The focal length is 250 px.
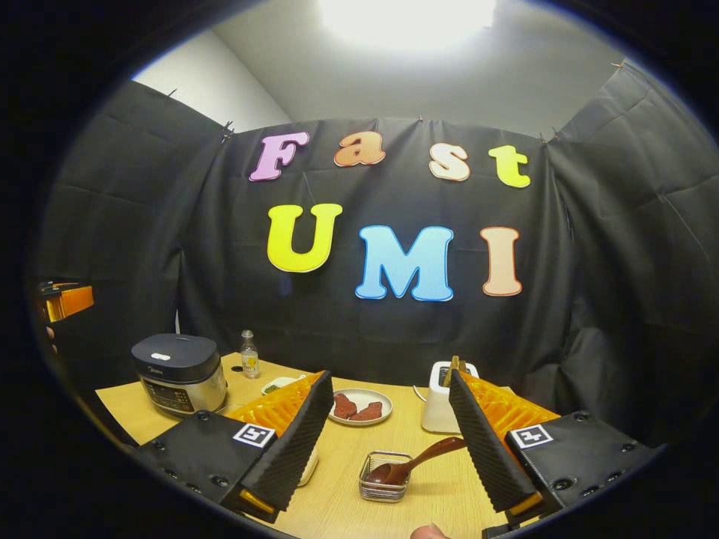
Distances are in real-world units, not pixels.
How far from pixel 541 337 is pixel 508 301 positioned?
0.715 feet

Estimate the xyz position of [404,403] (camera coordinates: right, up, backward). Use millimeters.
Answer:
(120, -456, -609)

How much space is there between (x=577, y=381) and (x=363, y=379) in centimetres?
81.0

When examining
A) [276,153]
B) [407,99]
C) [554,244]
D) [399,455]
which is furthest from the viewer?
[407,99]

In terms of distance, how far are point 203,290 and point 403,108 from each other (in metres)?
2.775

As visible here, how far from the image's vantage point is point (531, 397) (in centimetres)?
60.4

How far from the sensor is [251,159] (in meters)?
1.020

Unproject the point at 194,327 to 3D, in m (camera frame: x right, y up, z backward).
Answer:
(-0.868, -0.324, -0.996)

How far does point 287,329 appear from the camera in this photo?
0.933 m

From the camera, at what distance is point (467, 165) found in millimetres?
902

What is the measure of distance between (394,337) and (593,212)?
97.4cm

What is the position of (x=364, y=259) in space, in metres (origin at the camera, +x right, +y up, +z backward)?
(0.018, 0.043, -0.911)

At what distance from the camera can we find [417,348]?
82.3 cm

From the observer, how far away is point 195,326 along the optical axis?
99.5 cm

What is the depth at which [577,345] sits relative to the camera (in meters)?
0.562

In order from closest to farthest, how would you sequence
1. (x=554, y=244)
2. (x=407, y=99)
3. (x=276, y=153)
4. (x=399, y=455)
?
(x=399, y=455) < (x=554, y=244) < (x=276, y=153) < (x=407, y=99)

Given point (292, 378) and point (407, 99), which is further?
point (407, 99)

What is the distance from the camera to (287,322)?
93.5cm

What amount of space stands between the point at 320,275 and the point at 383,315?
0.974 feet

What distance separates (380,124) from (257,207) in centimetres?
73.3

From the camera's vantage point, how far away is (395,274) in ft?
2.882

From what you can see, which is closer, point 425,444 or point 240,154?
point 425,444

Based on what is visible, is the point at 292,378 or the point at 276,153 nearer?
the point at 292,378
